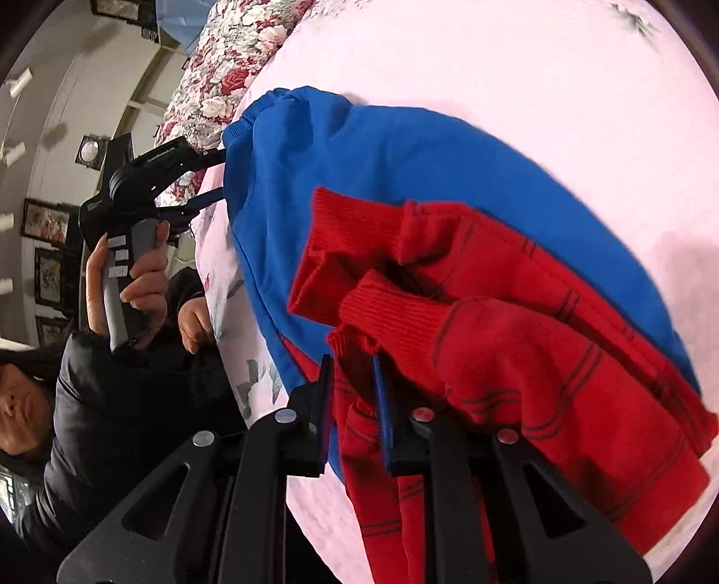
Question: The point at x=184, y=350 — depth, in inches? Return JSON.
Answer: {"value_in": 12.3}

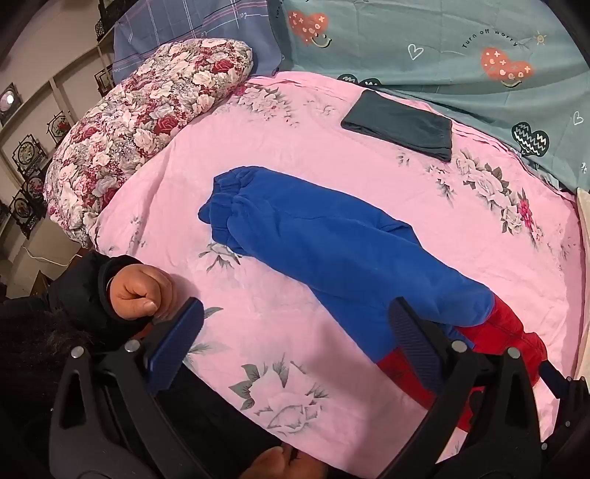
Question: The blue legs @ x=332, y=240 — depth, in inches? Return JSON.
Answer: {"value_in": 10.7}

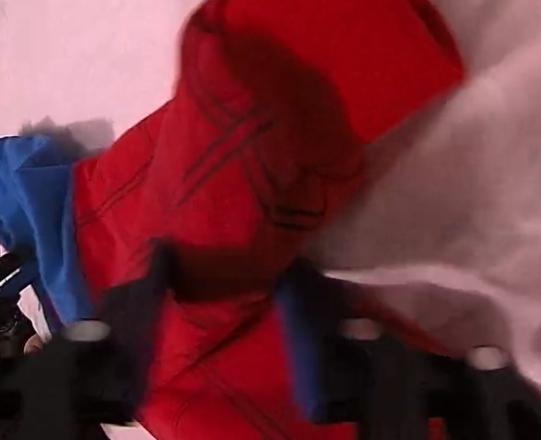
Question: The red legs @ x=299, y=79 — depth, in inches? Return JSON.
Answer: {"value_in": 3.7}

